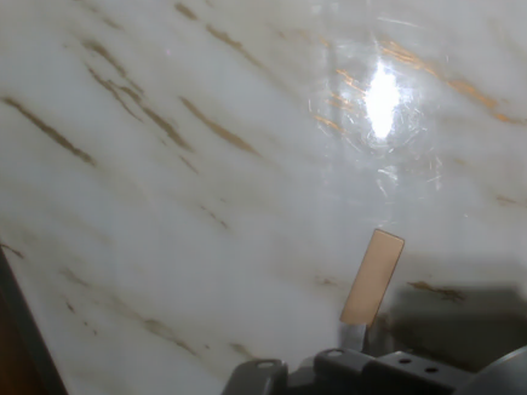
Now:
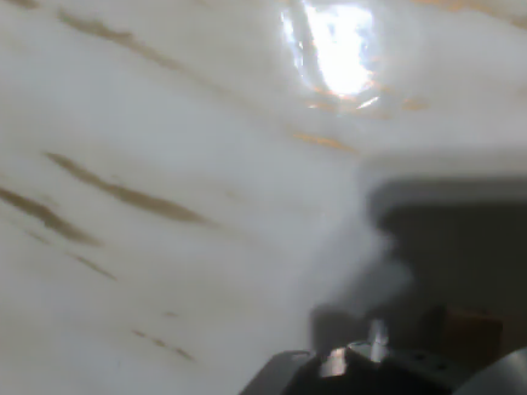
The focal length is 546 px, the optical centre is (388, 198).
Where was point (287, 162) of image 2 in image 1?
[308, 130]
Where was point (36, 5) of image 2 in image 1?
[196, 18]
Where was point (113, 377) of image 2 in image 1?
[181, 230]
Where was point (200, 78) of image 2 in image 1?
[272, 74]
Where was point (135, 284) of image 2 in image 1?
[208, 179]
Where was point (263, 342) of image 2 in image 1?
[271, 228]
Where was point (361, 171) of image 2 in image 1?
[347, 143]
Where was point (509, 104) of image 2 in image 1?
[436, 124]
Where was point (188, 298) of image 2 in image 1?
[235, 193]
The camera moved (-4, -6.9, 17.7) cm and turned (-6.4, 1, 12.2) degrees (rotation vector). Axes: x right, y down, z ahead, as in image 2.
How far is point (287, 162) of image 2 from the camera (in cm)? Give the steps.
Match in image 1: (308, 130)
Lens distortion: small
With the camera's turn undone = (308, 130) rotated by (6.4, -1, -12.2) degrees = (277, 87)
Parallax in y = 87 - 162 = -75 px
Pixels from centre = 87 - 198 = -111 px
Depth = (focal length × move down - pixels from centre × move ahead) / parallax = (546 × (-6.9) - (-111) × 17.7) / (-75) = (-3767.4 - (-1964.7)) / (-75) = -1802.7 / (-75) = 24.0 cm
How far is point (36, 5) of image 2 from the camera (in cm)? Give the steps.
Match in image 1: (196, 18)
Lens distortion: small
With the camera's turn undone = (196, 18) rotated by (6.4, -1, -12.2) degrees = (135, -5)
Parallax in x = 135 - 36 = 99 px
Pixels from centre = 135 - 388 = -253 px
Depth = (focal length × move right - pixels from centre × move ahead) / parallax = (546 × (-4) - (-253) × 17.7) / 99 = (-2184 - (-4478.1)) / 99 = 2294.1 / 99 = 23.2 cm
